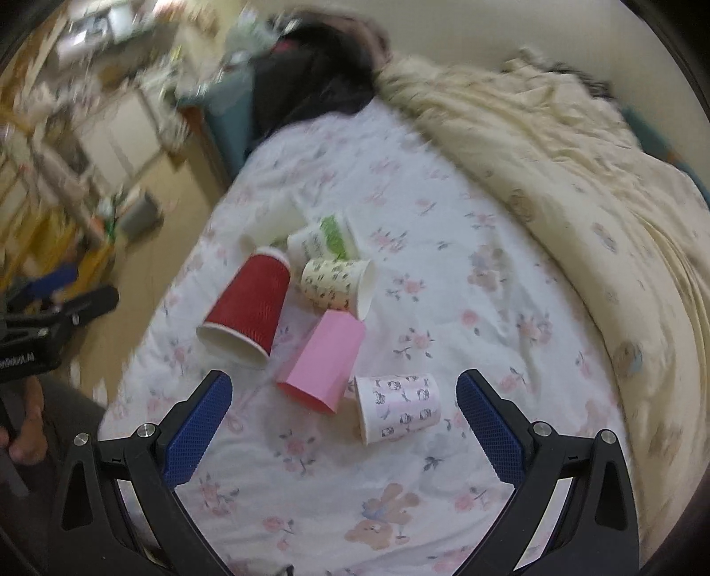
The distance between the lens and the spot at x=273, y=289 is 30.4 cm.
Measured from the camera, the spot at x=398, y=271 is 36.6 cm away.
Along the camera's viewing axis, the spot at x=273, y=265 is 31.9 cm out.
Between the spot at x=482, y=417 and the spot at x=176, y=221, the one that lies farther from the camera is the spot at x=176, y=221.
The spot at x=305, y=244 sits 33.2 cm from the camera.
